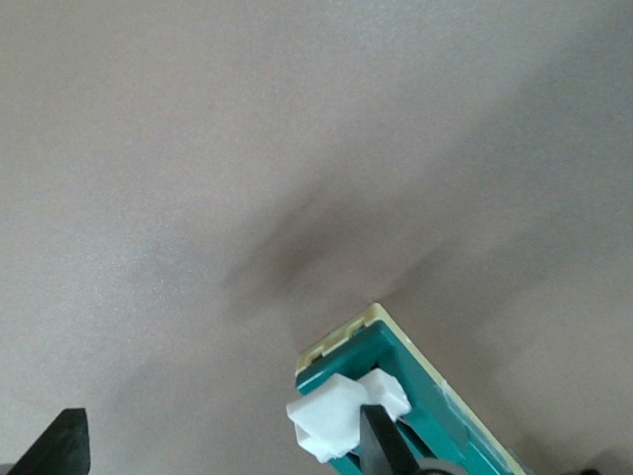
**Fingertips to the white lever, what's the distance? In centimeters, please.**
~3.7 cm.

